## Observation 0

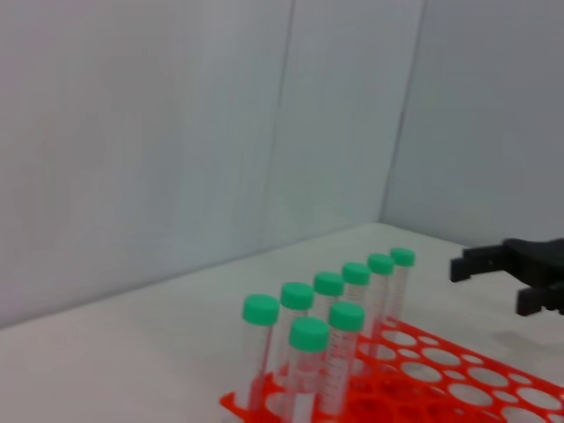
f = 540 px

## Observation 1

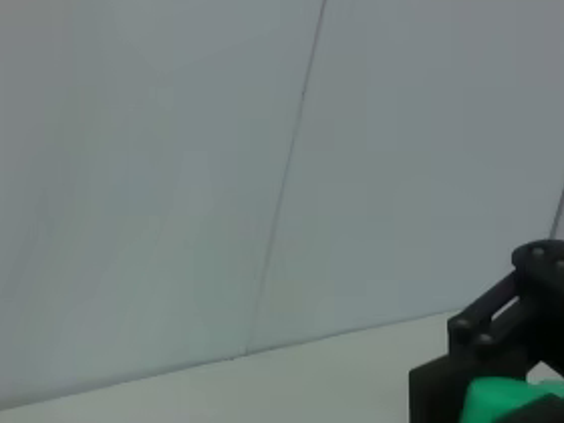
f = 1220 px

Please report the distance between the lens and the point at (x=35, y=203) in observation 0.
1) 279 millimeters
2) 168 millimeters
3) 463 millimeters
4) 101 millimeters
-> 3)
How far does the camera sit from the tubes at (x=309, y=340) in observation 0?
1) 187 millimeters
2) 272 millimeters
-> 2)
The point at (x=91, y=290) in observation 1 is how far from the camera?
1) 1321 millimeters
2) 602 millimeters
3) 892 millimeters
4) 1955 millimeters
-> 2)
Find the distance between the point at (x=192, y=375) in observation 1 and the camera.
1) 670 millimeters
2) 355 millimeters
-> 1)
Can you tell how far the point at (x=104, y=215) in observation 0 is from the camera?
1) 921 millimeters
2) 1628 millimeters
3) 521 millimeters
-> 3)
